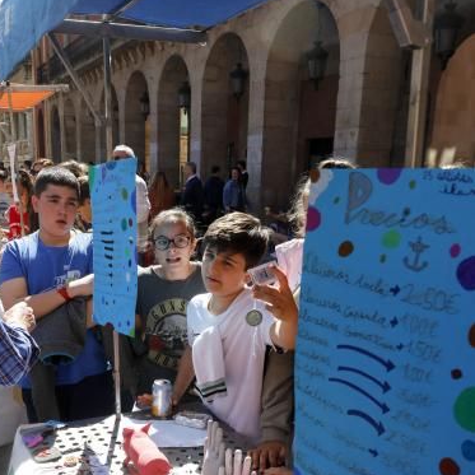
(1) the depth at the boy in blue t-shirt at (x=54, y=285)? (in metres) Tell me briefly.
Solution: It's 2.41 meters away.
